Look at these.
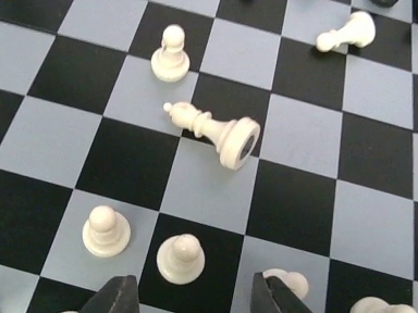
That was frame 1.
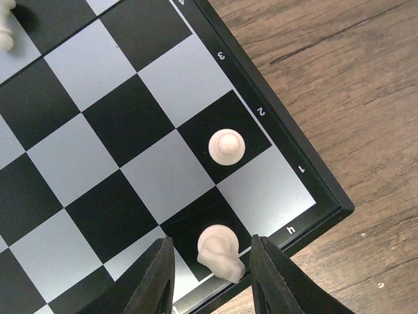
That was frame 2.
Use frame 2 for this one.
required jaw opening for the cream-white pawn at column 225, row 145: 1.6 cm
